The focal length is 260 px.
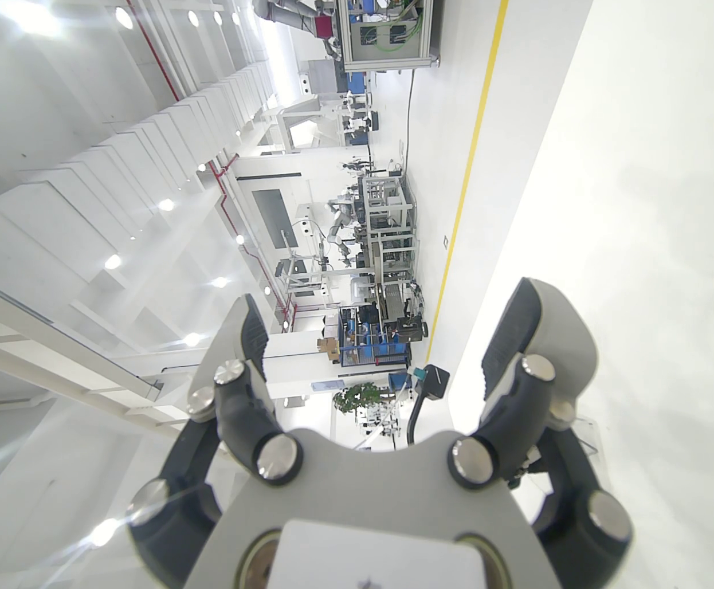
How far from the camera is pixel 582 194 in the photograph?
0.782 ft

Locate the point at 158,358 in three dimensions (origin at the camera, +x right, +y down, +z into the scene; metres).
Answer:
(-3.563, 1.139, 5.038)

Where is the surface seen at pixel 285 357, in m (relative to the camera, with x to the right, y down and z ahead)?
(-1.617, 1.429, 6.176)

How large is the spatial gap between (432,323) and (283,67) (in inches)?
251.01

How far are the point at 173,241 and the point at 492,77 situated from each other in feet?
15.844

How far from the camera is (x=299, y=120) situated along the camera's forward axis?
563.5 centimetres

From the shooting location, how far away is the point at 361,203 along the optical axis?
13.026ft

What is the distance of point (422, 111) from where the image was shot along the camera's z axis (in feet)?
9.705

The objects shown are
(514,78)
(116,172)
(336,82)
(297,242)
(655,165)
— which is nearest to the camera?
(655,165)

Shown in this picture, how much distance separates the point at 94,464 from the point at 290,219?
543.3 centimetres

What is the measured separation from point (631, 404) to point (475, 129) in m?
2.181

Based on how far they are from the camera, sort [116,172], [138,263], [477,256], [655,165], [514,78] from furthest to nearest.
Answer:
[138,263] > [116,172] > [477,256] > [514,78] > [655,165]

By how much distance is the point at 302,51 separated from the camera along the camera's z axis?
516.8 centimetres

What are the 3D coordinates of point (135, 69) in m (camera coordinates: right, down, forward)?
(-3.291, -3.387, 3.863)

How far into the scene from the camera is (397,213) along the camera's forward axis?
3.923 m

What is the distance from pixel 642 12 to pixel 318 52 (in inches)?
277.56

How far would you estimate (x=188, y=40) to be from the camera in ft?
13.769

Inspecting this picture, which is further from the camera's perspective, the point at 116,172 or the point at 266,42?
the point at 266,42

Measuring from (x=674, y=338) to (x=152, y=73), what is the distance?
629.0 cm

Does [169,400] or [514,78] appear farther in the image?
[169,400]

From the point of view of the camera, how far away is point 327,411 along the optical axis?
662.1 centimetres

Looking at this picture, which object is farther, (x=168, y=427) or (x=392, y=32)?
(x=168, y=427)

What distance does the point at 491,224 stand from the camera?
5.730 feet
